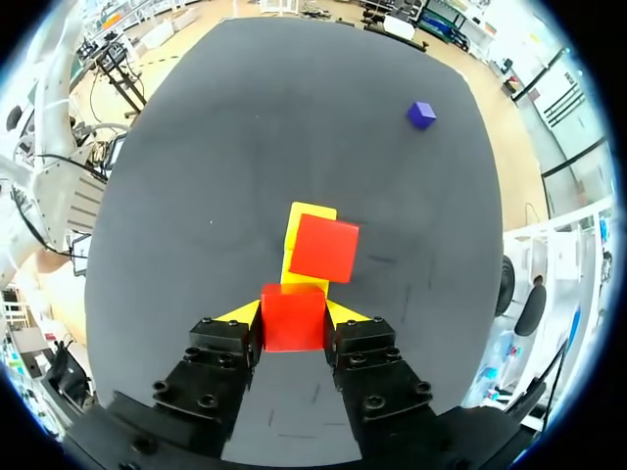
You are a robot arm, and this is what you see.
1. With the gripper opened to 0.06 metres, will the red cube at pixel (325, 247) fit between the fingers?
yes
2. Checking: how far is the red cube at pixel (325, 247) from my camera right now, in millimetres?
100 millimetres
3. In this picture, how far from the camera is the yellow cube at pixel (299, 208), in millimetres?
134 millimetres
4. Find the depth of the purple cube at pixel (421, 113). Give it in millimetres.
230 millimetres
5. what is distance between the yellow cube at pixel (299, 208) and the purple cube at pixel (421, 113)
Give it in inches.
10.1 inches
